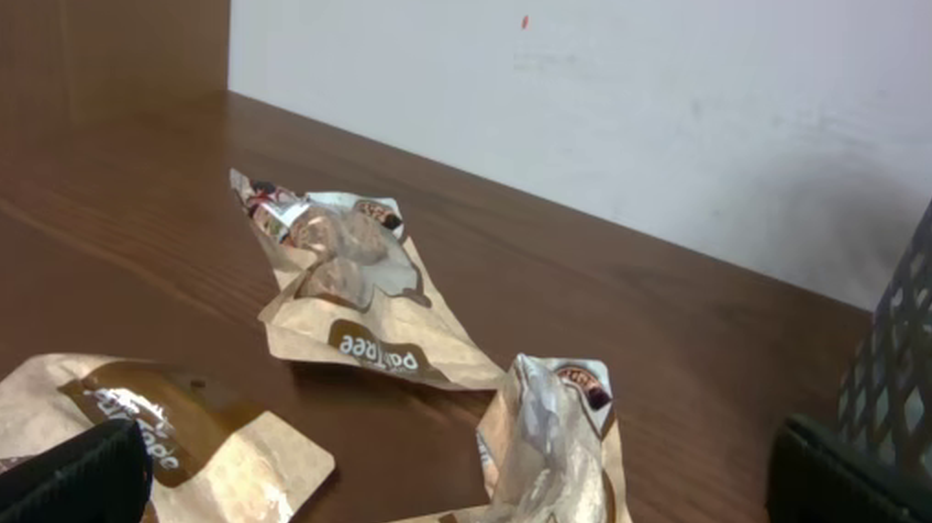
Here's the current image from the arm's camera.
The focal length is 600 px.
Question: teleop check: sideways distance from claw to the tan snack packet at pixel (358, 314)?
Answer: 4.2 centimetres left

Question: Depth estimate for the tan snack packet at pixel (358, 314), please.
Answer: 35.5 centimetres

